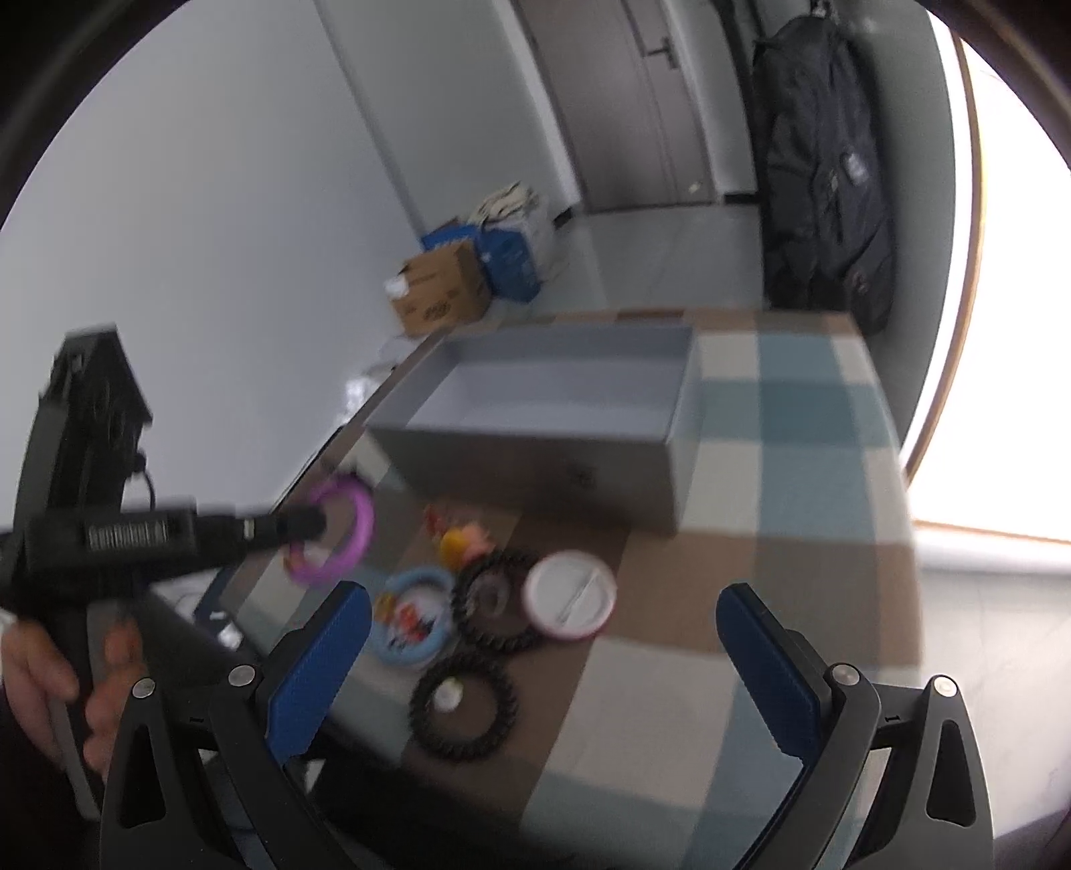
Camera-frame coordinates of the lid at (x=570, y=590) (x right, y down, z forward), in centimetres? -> 1.1, 5.6, 17.9
